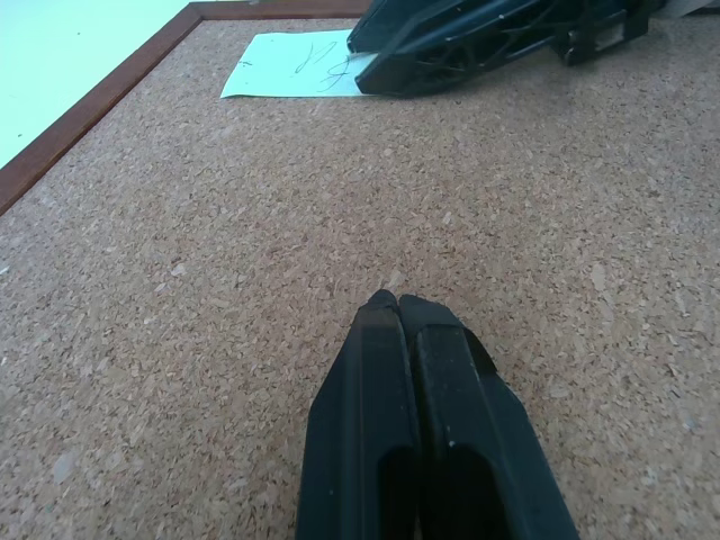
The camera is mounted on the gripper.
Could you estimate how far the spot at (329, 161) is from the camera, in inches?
5.7 in.
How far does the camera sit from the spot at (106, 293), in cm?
Roughly 12.3 cm.
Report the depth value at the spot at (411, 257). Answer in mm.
I'd estimate 117 mm.
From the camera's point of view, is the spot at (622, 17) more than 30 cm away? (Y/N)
N
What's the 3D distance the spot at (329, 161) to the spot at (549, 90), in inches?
My estimate is 3.3 in.
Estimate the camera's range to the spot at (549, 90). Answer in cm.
About 15.4 cm.
